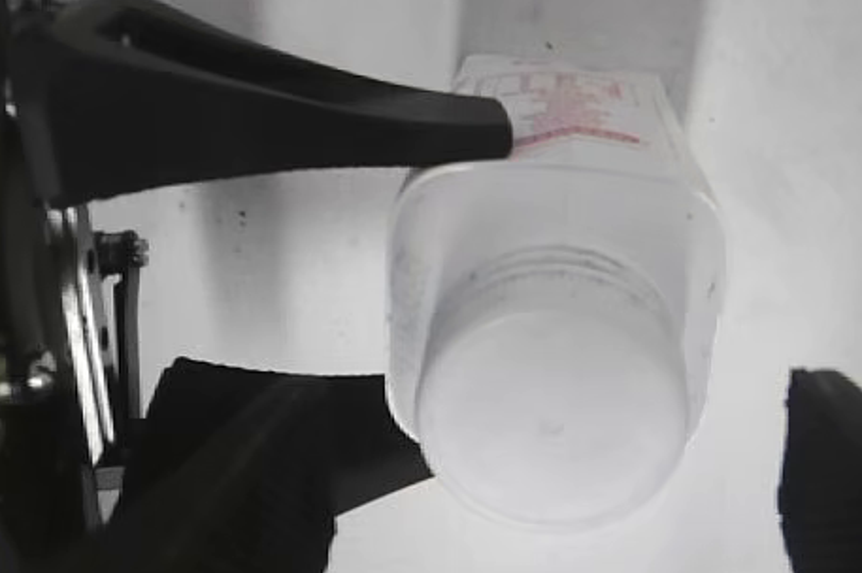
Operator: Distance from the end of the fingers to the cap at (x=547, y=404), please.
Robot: 8 mm from the fingertips.
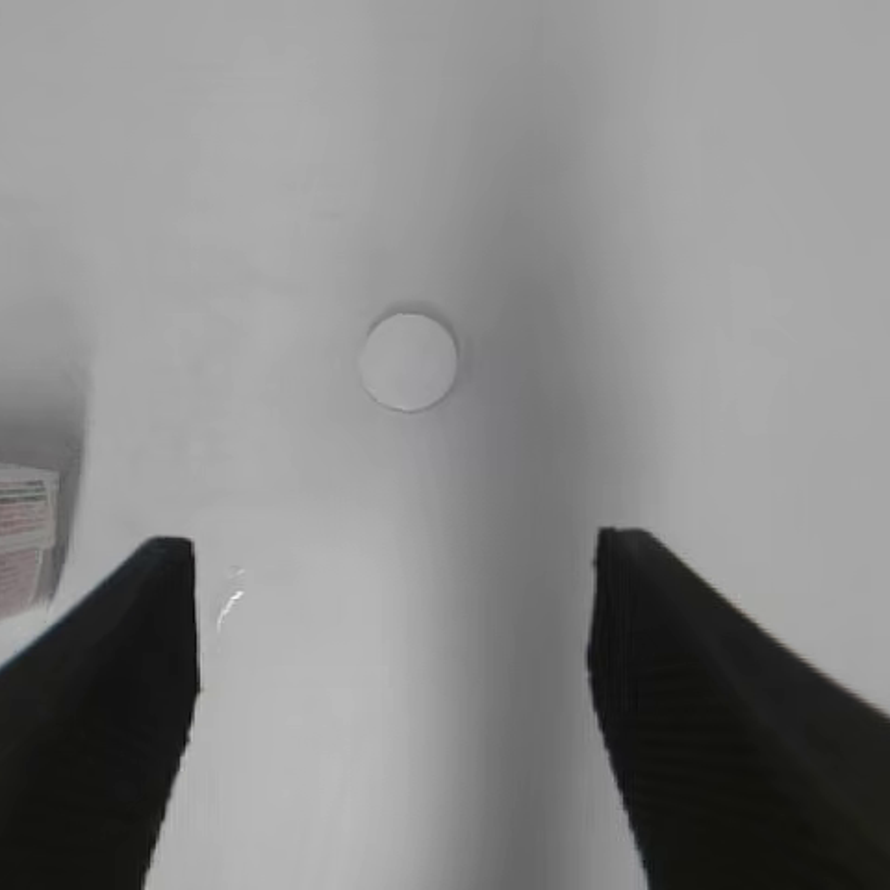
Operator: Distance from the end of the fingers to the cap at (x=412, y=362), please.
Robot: 243 mm from the fingertips.
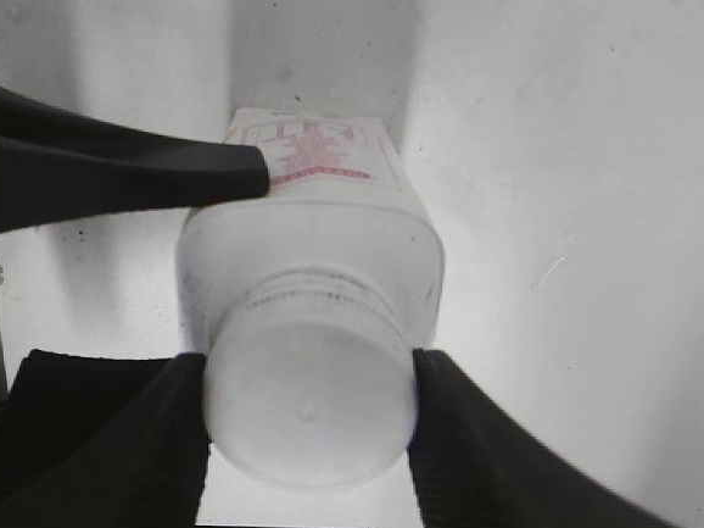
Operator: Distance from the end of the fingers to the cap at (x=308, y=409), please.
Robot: 19 mm from the fingertips.
